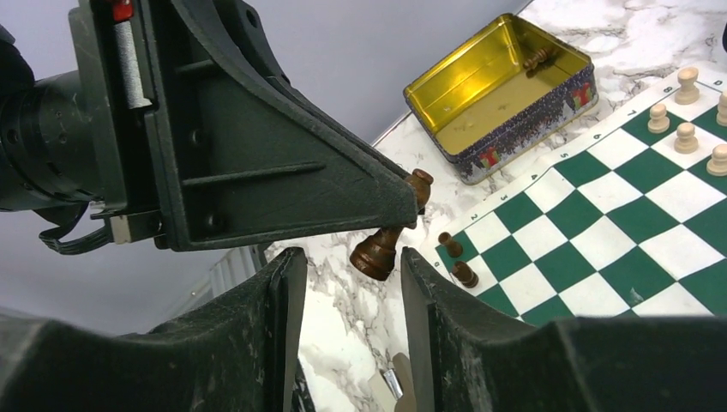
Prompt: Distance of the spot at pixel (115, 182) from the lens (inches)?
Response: Roughly 4.8 inches.

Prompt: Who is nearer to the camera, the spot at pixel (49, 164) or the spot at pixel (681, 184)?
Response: The spot at pixel (49, 164) is nearer the lens.

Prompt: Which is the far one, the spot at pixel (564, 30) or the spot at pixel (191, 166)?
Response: Looks like the spot at pixel (564, 30).

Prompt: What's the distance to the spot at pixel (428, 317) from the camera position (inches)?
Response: Estimated at 3.1 inches.

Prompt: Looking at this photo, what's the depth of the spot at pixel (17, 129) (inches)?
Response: Roughly 5.6 inches.

